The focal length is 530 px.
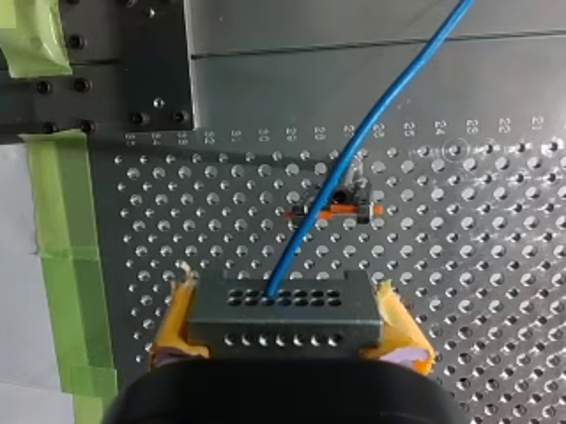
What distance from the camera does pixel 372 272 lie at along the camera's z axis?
1.266 ft

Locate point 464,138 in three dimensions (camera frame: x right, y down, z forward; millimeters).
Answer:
(120, -49, 358)

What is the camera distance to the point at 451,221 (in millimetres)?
369

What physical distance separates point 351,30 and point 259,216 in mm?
142

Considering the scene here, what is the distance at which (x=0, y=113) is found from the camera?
413mm

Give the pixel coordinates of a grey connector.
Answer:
(283, 317)

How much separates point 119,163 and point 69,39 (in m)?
0.093

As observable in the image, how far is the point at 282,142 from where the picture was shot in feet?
1.234

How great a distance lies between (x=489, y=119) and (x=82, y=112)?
0.286 m

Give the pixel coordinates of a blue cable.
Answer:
(368,124)

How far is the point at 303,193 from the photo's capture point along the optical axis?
38.1 cm

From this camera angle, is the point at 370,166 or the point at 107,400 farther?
the point at 107,400

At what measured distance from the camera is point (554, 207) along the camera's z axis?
358 millimetres

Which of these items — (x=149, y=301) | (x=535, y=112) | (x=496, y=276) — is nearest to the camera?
(x=535, y=112)

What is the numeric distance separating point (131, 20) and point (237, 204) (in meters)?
0.146

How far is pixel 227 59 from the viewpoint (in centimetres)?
37.1

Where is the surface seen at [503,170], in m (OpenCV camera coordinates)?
(0.146, -0.028, 0.358)

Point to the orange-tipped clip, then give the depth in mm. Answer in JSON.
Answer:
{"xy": [333, 212], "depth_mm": 217}

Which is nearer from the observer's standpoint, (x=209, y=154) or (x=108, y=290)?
(x=209, y=154)

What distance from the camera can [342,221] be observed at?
1.248 feet
